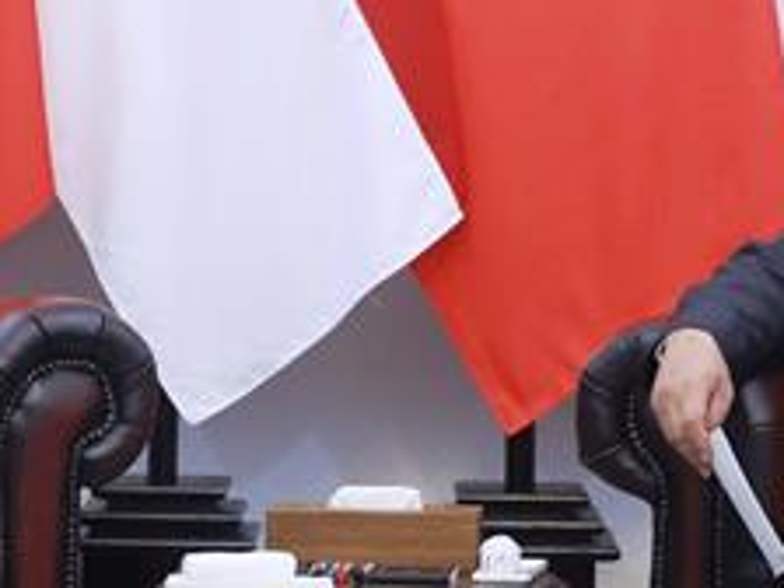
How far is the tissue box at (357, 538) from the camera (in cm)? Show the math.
Endpoints: (262, 536), (480, 536)
True size: about 26.5 cm
Size in pixels = 480 - 262 = 218 px
Focal length: about 2860 px
Depth = focal length * true size / size in pixels = 2860 * 26.5 / 218 = 347.7 cm
